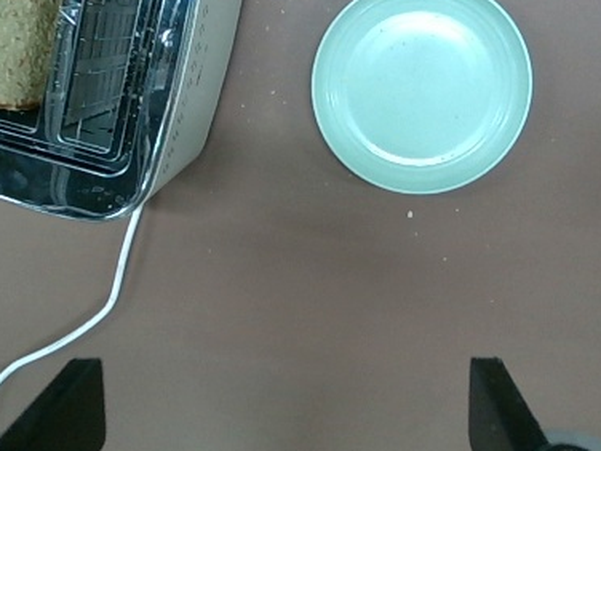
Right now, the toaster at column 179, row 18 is 11.4 inches from the gripper tips.
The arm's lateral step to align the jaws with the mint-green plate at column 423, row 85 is 3.8 inches to the right.
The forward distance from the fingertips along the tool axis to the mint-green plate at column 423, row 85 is 16.6 inches.
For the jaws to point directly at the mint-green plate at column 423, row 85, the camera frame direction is up.
